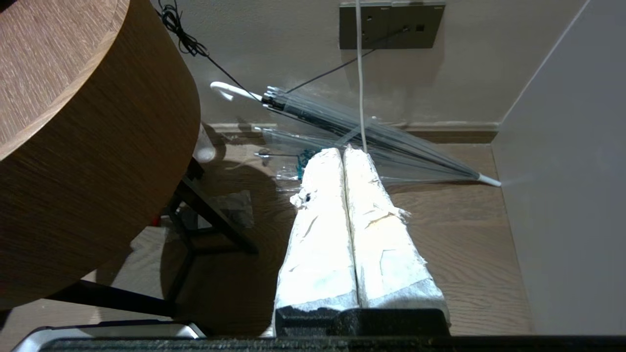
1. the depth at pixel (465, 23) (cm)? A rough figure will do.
55 cm
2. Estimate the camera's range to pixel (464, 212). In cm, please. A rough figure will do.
77 cm
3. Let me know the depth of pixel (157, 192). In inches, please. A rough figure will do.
13 in
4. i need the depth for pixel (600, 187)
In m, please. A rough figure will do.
0.47 m
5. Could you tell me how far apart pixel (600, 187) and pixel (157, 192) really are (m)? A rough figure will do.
0.62 m
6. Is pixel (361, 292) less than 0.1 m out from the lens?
yes
